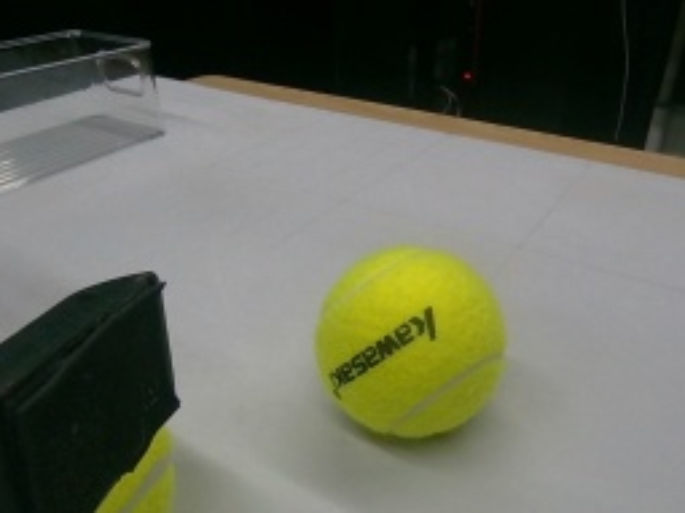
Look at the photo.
Camera distance of point x=149, y=106? Report lengths in centimeters.
Answer:
About 48.7 cm.
Camera distance of point x=595, y=267? Report lengths in centimeters.
Answer:
About 29.8 cm.
Camera distance of point x=79, y=439? Report lengths in centimeters.
Answer:
About 6.8 cm.
